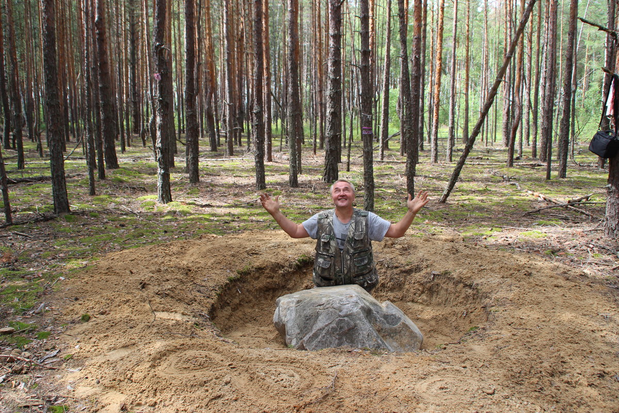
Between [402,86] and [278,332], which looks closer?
[278,332]

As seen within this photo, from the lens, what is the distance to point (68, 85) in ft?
76.1

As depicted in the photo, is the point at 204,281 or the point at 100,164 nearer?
the point at 204,281

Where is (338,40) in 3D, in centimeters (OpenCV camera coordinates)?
(78, -442, 1125)

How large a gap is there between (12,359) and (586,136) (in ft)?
122

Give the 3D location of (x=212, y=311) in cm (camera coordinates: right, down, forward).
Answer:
(-118, 127, 514)

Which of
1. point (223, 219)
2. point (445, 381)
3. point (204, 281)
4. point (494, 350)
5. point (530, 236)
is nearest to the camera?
point (445, 381)

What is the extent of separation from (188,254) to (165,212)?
10.8 feet

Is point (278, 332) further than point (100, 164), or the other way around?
point (100, 164)

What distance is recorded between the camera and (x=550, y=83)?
50.0ft

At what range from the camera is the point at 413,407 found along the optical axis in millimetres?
2836

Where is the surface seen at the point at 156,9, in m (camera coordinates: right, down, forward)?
(-3.47, -4.46, 9.54)

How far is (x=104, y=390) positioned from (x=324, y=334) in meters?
1.99

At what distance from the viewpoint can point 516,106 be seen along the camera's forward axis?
731 inches

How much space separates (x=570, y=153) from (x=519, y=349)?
70.0 feet

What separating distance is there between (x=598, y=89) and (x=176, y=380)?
122 feet

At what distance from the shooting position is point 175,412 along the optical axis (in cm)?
279

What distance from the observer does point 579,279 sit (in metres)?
5.36

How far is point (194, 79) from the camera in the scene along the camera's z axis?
41.0 ft

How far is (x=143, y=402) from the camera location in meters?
2.90

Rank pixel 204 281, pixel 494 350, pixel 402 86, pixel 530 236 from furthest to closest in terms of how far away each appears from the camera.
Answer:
pixel 402 86, pixel 530 236, pixel 204 281, pixel 494 350

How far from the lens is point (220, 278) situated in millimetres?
5785

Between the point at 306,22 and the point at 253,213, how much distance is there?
105ft
